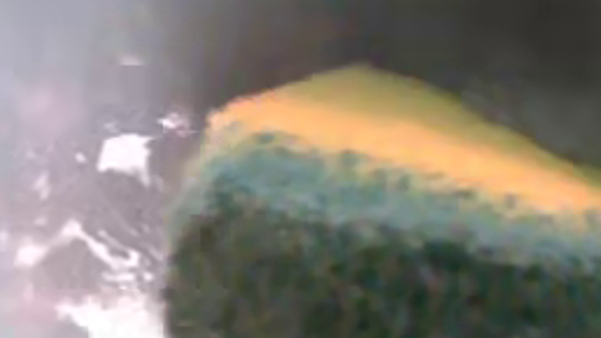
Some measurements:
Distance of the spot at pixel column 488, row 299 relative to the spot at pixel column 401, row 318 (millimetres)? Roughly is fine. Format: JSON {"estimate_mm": 7}
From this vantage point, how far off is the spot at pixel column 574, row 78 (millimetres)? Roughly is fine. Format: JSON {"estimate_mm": 77}
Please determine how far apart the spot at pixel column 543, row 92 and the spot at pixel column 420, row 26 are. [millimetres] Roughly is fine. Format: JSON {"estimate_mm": 14}
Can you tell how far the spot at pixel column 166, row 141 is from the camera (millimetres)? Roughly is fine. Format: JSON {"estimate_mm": 85}
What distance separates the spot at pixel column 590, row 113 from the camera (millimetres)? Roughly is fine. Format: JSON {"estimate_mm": 77}
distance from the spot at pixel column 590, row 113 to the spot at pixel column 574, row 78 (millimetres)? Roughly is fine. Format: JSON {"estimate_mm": 4}
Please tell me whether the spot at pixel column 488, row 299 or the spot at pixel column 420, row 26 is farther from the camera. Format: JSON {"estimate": "spot at pixel column 420, row 26"}
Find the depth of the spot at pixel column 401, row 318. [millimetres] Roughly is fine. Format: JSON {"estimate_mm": 59}
